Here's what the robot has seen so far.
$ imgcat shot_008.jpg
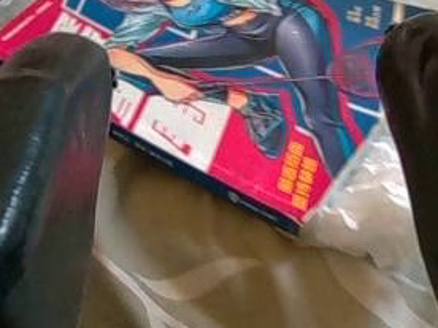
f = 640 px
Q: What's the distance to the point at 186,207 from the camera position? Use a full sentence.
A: The scene depth at the point at 186,207 is 291 millimeters.
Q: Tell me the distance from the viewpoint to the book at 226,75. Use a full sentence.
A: Relative to the camera, the book at 226,75 sits at a depth of 318 millimeters.
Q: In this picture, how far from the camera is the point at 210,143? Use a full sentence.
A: From the lens, the point at 210,143 is about 292 millimeters away.
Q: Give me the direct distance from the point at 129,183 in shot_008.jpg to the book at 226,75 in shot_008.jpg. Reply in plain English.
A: Straight-line distance, the point at 129,183 in shot_008.jpg to the book at 226,75 in shot_008.jpg: 72 millimeters.
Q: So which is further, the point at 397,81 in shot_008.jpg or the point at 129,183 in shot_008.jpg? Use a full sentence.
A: Comparing how far the point at 397,81 in shot_008.jpg and the point at 129,183 in shot_008.jpg are from the camera, the farther is the point at 129,183 in shot_008.jpg.
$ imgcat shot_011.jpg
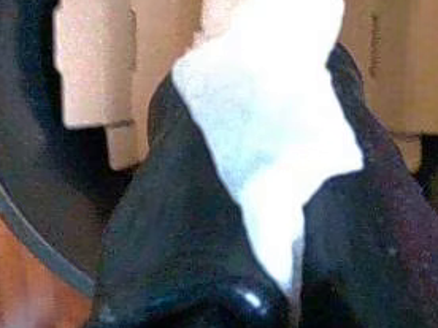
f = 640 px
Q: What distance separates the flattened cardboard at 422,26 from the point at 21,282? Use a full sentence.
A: Measured point to point, the flattened cardboard at 422,26 and the point at 21,282 are 412 millimeters apart.
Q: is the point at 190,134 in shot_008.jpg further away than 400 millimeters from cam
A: no
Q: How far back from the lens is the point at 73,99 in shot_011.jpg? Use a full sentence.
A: The image puts the point at 73,99 in shot_011.jpg at a depth of 361 millimeters.
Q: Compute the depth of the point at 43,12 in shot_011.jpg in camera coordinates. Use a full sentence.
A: The distance from the camera to the point at 43,12 in shot_011.jpg comes out to 348 millimeters.
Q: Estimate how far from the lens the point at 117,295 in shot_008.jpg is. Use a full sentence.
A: Along the camera's viewing axis, the point at 117,295 in shot_008.jpg is 288 millimeters out.
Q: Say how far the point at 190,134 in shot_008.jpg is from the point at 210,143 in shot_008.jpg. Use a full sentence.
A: The point at 190,134 in shot_008.jpg and the point at 210,143 in shot_008.jpg are 11 millimeters apart.
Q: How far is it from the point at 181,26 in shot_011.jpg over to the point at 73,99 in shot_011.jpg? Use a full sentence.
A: A string stretched from the point at 181,26 in shot_011.jpg to the point at 73,99 in shot_011.jpg would measure 84 millimeters.
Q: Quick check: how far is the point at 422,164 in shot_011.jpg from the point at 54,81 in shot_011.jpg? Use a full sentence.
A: As the crow flies, the point at 422,164 in shot_011.jpg to the point at 54,81 in shot_011.jpg is 217 millimeters.
